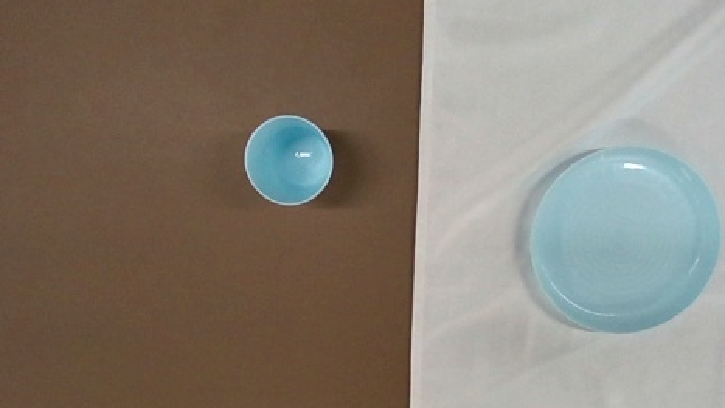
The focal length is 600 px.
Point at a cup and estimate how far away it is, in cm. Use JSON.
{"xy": [289, 160], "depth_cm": 59.8}
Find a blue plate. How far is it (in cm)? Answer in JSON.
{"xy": [624, 241], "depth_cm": 60.1}
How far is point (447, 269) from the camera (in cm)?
61.6
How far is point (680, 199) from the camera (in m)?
0.59
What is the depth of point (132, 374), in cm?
64.8
